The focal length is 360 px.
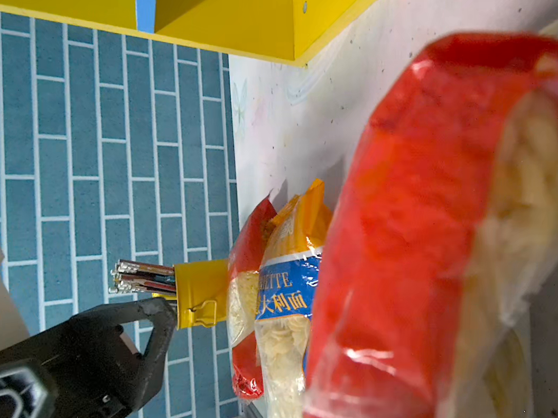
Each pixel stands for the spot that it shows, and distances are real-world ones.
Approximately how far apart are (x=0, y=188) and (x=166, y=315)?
572mm

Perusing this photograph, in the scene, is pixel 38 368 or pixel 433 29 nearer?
pixel 38 368

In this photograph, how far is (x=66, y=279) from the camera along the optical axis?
2.218 feet

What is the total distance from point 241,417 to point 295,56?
612 mm

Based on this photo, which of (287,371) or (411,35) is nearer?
(411,35)

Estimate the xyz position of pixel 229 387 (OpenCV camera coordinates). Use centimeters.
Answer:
(-8.8, 32.5, 73.0)

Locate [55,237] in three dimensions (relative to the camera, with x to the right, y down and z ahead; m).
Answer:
(-0.343, 0.045, 0.678)

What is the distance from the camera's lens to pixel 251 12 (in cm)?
35.4

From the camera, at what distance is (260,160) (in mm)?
545

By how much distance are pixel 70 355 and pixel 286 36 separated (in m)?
0.297

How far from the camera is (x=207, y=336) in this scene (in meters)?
0.728

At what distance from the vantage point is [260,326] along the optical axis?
0.331 m

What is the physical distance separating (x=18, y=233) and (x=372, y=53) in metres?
0.630

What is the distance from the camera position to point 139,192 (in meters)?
0.720

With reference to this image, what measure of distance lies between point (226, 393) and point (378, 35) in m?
0.680

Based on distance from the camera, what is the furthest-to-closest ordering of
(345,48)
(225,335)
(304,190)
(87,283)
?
(225,335) > (87,283) > (304,190) > (345,48)

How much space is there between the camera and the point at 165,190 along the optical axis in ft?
2.403

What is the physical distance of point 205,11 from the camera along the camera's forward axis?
0.342 m

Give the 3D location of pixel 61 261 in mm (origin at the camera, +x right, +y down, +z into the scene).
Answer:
(-334, 81, 677)

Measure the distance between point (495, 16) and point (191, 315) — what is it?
0.501 meters

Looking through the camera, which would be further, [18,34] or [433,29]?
[18,34]

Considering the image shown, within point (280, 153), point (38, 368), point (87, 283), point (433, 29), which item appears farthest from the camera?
point (87, 283)

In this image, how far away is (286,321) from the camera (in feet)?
0.994
